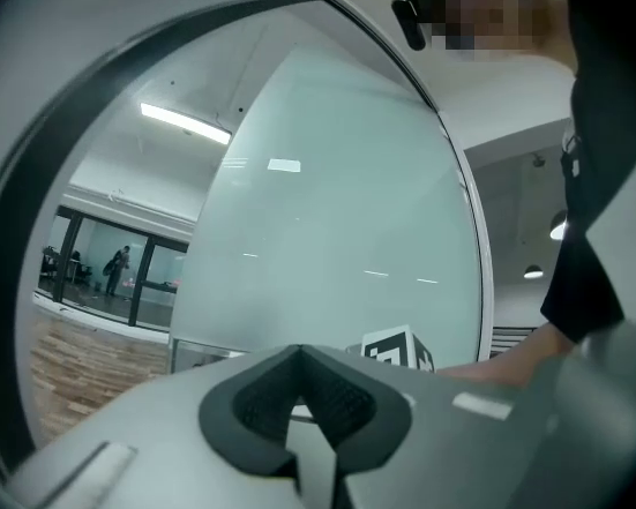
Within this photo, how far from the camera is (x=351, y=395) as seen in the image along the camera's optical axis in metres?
0.060

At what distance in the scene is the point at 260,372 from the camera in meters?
0.067

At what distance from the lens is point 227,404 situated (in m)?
0.045

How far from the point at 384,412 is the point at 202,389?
69mm

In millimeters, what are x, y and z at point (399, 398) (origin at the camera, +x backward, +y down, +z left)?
(-51, 53, -32)

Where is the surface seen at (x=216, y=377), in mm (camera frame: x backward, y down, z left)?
(-57, 53, 43)

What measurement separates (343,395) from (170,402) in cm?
7.0

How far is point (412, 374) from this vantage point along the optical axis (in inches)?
2.51

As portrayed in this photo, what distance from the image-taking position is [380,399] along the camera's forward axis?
51 mm

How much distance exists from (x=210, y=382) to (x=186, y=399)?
13 mm

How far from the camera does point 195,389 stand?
0.155 feet

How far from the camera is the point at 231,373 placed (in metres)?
0.062

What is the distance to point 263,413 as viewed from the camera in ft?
0.204
